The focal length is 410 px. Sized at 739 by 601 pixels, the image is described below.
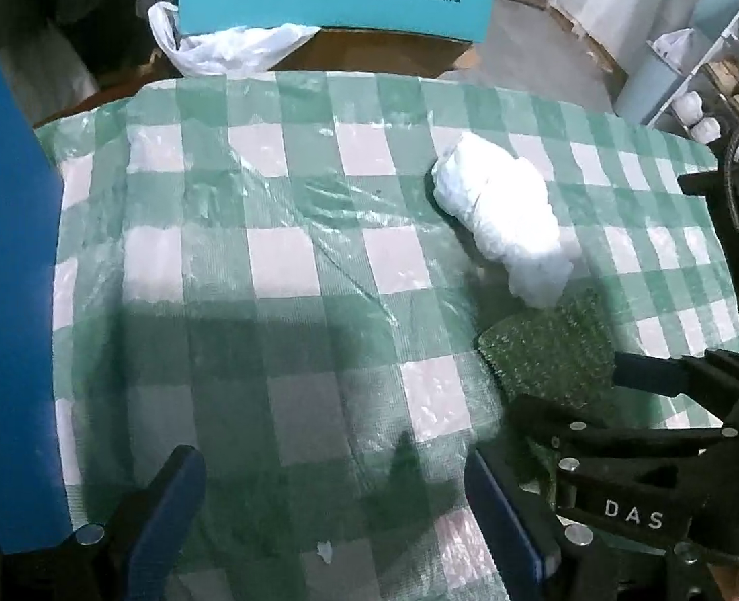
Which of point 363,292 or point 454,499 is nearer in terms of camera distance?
point 454,499

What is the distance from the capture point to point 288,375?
0.526 feet

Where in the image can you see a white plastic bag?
[228,46]

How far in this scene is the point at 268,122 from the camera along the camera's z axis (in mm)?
205

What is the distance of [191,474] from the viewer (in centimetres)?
9.3

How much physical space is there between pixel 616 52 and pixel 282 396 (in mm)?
1796

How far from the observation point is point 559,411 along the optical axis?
0.501ft

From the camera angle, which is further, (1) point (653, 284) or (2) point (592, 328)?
(1) point (653, 284)

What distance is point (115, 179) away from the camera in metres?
0.168

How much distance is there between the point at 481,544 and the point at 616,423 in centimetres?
11.0

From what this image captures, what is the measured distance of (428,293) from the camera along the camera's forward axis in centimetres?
19.9

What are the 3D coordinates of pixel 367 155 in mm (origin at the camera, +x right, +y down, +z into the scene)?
(0, -80, 218)

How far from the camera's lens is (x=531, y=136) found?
258 mm

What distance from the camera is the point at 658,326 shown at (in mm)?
240

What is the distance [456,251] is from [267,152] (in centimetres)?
11.1

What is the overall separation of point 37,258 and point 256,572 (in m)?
0.158

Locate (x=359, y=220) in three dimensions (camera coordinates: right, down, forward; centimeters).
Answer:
(-0.4, -4.0, 20.2)

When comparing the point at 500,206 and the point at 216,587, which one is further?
the point at 500,206
